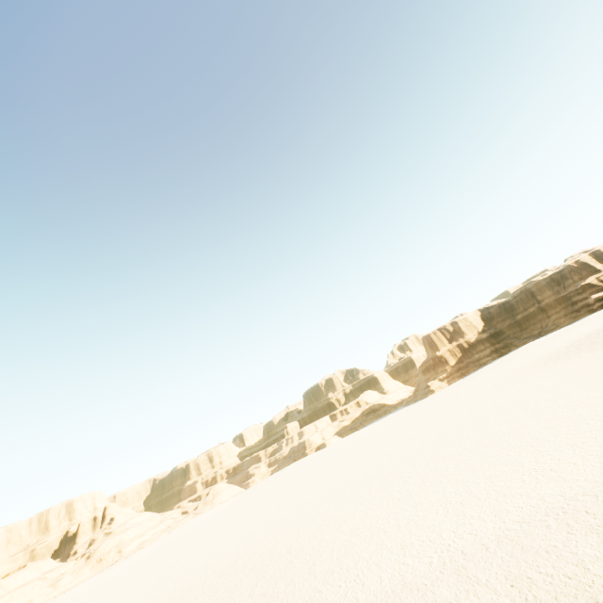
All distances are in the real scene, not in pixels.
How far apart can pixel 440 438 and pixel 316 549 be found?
51.2ft

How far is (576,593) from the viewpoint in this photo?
628 centimetres

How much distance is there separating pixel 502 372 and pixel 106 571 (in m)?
83.0

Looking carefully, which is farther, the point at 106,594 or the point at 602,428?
the point at 106,594

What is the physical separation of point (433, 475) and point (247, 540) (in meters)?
18.3

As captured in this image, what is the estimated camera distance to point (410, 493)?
17.0 metres

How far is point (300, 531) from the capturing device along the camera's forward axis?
20656mm

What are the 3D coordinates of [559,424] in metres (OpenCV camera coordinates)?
(13.44, 6.41, 15.73)

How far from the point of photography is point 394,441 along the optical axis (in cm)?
3812

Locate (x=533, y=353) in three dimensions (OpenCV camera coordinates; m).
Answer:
(42.05, 9.47, 54.59)

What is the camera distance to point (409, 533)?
1246cm

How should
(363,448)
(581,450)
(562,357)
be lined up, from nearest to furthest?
(581,450), (562,357), (363,448)

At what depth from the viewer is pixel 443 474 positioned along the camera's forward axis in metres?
17.3

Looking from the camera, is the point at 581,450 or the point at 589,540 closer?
the point at 589,540

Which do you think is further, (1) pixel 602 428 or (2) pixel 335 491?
(2) pixel 335 491

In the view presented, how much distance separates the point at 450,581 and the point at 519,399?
2260cm

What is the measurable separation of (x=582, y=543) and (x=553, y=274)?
92075 mm

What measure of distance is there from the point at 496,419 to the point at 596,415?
371 inches

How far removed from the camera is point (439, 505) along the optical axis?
13602mm

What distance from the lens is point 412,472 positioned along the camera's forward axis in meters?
20.8

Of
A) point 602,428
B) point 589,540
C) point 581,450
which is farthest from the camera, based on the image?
point 602,428

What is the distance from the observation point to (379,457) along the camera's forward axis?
32656mm

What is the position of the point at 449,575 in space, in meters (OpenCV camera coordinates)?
(4.31, 7.96, 8.77)
